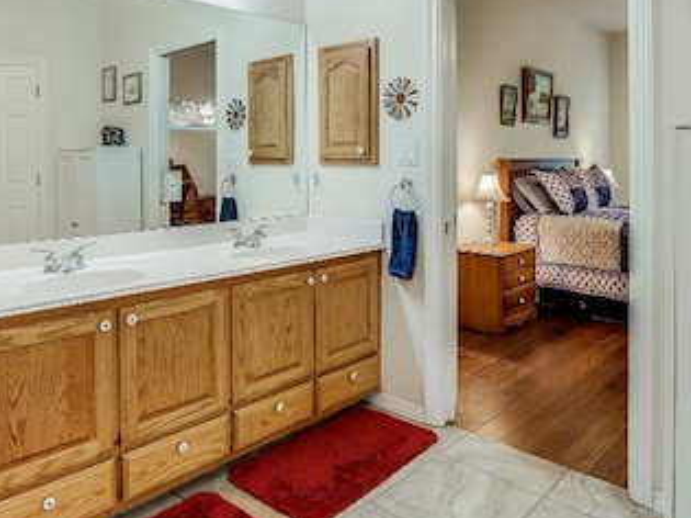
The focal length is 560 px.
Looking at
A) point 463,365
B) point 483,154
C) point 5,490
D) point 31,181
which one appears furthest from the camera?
point 483,154

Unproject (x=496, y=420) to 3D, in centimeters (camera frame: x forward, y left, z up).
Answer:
(286, -73, -75)

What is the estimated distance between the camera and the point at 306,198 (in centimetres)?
308

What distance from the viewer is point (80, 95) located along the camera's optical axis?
229cm

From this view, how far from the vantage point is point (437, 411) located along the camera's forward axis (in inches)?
109

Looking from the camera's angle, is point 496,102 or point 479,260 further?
point 496,102

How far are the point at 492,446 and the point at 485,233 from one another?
2.44m

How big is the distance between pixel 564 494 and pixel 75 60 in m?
2.58

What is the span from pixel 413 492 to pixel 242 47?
2166 mm

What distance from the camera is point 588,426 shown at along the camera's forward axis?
2783 millimetres

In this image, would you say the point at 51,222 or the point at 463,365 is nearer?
the point at 51,222

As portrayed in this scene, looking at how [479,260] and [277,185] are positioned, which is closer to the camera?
[277,185]

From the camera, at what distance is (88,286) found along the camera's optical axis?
196cm

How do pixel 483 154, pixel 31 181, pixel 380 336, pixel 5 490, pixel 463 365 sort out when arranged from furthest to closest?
pixel 483 154 > pixel 463 365 > pixel 380 336 > pixel 31 181 > pixel 5 490

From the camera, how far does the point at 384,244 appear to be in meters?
2.81

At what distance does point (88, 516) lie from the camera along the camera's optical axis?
6.35ft

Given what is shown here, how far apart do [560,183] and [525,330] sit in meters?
1.59

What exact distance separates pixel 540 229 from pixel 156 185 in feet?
10.3

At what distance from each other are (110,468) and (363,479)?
945 mm

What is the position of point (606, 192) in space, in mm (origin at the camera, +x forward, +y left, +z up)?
(5668, -2640, 713)

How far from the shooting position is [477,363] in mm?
3584

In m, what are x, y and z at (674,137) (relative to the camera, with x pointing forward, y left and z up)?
(1.61, -0.96, 0.36)

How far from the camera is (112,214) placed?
243 cm
